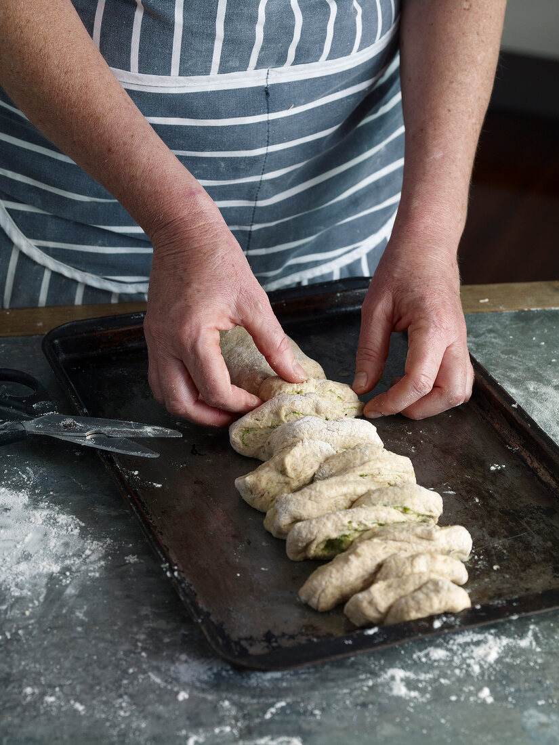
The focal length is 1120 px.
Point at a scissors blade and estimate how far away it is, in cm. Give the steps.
Position in the image: (93, 427)
Edge pixels: (23, 422), (181, 433)
Apparent size = √((181 − 23)² + (433 − 422)²) = 158 px
True size ≈ 10.5 cm
Depth = focal length × true size ÷ apparent size = 1120 × 10.5 ÷ 158 = 74.4 cm
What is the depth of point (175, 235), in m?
0.747
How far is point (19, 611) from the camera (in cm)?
65.2
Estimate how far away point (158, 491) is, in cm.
72.9
